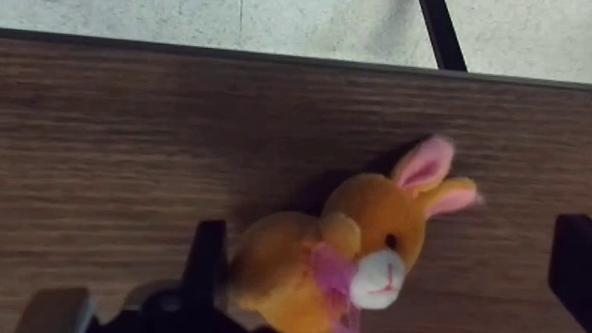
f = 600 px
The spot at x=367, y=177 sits 18.9 centimeters from the camera.
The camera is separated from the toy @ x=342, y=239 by 17.1 centimeters.
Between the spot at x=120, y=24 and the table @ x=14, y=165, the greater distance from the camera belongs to the spot at x=120, y=24.
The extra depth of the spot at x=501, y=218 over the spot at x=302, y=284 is 4.8 centimeters.
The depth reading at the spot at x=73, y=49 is 17.4 centimeters.
